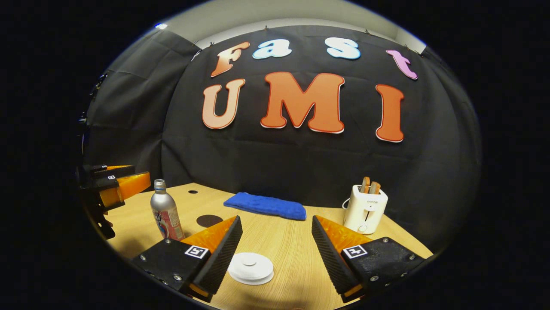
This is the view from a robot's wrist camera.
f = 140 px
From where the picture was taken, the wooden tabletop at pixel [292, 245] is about 329 mm away.
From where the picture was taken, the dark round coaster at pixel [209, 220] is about 414 mm away.
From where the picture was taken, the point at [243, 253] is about 269 mm away.
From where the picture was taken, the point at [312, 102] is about 551 mm away.
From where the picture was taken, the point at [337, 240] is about 90 mm away.
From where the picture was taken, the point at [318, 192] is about 608 mm away.
